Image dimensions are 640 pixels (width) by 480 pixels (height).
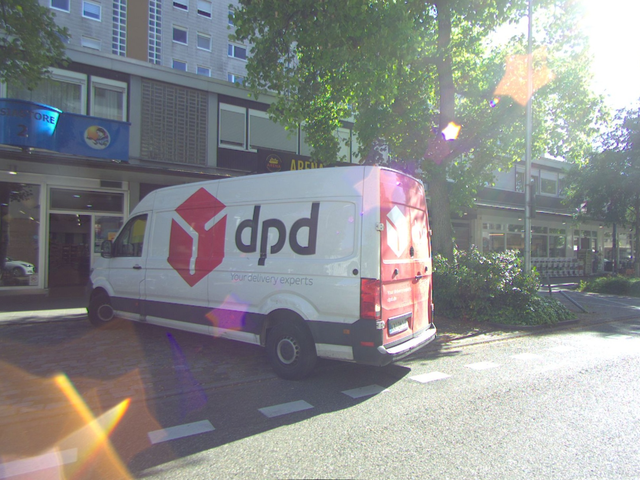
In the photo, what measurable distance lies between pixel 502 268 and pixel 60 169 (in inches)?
491

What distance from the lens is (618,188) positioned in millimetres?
16922

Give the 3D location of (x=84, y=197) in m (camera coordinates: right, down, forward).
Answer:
(-7.50, -1.29, 12.56)

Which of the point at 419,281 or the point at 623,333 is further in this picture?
the point at 623,333

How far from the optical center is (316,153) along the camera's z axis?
12.1 m

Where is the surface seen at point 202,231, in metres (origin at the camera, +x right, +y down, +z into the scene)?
(-1.72, -0.12, 5.76)

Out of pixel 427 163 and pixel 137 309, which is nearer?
pixel 137 309

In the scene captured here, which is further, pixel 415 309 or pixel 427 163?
pixel 427 163

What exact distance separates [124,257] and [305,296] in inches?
155

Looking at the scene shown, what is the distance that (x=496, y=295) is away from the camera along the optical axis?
9.04 m

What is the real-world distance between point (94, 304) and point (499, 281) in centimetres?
825

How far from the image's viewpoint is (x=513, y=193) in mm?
23345

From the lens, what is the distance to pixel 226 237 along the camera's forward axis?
5.46 meters

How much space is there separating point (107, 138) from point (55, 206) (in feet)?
10.6

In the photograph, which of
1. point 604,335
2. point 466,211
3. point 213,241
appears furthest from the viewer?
point 466,211

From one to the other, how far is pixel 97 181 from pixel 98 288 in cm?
589

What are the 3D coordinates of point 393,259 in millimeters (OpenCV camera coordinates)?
(864, 222, 4601)

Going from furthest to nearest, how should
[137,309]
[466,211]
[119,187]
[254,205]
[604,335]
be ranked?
1. [466,211]
2. [119,187]
3. [604,335]
4. [137,309]
5. [254,205]

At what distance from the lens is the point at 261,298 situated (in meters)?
5.08

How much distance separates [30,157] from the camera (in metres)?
9.71

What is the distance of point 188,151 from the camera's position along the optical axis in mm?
13710

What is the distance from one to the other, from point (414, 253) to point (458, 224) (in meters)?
17.2

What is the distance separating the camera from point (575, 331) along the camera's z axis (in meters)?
7.51
